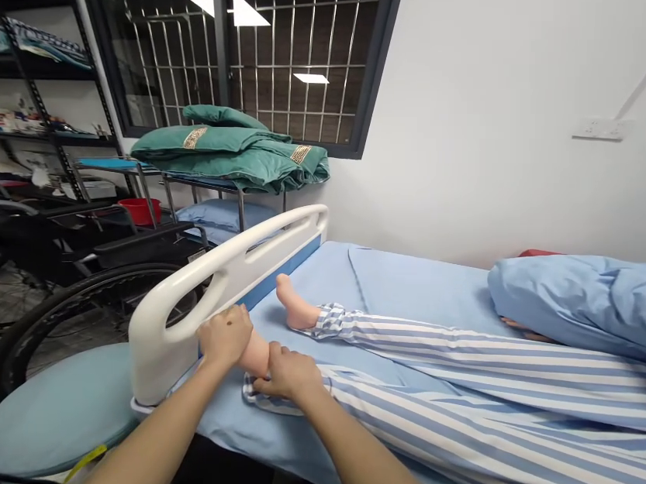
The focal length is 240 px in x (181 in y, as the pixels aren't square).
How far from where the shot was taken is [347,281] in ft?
2.657

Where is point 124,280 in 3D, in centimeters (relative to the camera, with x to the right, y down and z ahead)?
(-59.9, 15.4, 71.4)

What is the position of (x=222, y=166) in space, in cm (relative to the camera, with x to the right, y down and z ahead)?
(-43.8, -43.5, 104.5)

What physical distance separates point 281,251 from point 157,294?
36.9 cm

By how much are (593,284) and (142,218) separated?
2.264 metres

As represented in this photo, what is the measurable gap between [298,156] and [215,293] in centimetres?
93.9

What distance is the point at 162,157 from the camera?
3.987 ft

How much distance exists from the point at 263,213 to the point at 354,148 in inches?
32.41

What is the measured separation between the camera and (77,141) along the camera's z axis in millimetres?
1769

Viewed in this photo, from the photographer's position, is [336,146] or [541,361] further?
[336,146]

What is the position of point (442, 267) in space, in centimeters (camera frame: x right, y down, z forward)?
(47.8, 13.3, 97.0)

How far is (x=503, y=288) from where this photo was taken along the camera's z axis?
0.688 metres

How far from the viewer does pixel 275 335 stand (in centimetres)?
56.1

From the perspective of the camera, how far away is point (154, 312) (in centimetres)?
34.7

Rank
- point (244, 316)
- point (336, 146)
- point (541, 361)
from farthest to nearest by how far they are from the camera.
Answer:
point (336, 146), point (541, 361), point (244, 316)

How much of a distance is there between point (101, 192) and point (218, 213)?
4.133 ft

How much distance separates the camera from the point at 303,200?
1.595 m

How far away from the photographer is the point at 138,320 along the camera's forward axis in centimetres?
34.6

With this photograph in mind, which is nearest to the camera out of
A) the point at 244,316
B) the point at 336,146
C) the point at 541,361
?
the point at 244,316

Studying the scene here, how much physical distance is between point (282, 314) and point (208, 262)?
0.988ft

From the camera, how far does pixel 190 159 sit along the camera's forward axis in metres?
1.171
